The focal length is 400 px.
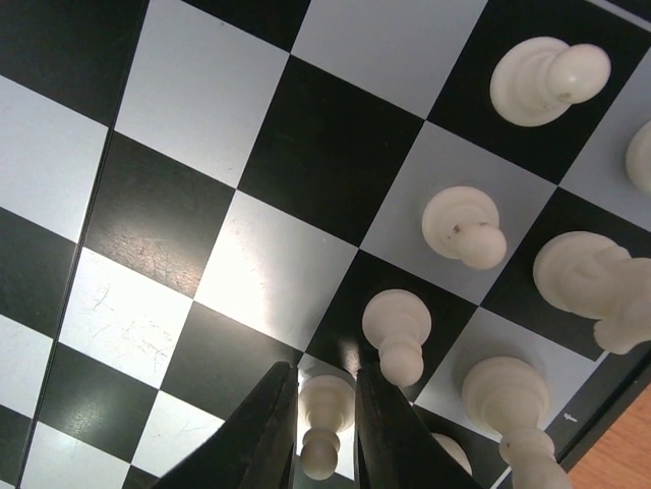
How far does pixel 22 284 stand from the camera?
0.353ft

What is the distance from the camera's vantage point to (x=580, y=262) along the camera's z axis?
0.259 ft

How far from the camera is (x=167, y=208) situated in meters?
0.096

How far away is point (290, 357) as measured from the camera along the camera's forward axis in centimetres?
10.4

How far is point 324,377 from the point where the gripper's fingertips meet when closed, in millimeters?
6

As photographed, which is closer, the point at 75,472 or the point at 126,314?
the point at 126,314

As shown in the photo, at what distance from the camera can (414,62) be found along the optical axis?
3.18 inches

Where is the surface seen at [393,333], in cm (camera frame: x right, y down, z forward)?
(1.4, 1.9, 8.5)

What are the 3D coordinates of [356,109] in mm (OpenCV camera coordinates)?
(6, -29, 85)

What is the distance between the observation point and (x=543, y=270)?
8.6cm

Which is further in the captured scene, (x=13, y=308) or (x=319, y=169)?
(x=13, y=308)

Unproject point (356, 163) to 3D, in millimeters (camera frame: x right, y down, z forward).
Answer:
(7, -18, 88)

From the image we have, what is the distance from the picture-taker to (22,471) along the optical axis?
12.9 centimetres

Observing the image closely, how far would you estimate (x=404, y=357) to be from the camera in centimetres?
7.6

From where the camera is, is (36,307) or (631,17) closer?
(631,17)

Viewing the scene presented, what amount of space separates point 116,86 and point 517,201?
0.093 meters

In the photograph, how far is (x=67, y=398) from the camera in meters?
0.117

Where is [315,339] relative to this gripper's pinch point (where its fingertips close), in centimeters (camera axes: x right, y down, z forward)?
(-0.4, -0.9, 0.6)

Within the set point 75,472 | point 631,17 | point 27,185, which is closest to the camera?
point 631,17

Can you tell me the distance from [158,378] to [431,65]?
0.105 meters

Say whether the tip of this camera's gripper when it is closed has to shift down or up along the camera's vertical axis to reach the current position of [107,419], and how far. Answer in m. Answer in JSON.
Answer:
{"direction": "down", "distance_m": 0.019}

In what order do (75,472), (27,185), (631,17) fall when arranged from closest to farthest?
(631,17), (27,185), (75,472)

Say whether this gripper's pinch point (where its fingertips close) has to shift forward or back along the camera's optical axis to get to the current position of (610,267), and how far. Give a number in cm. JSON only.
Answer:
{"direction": "back", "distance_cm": 2.3}
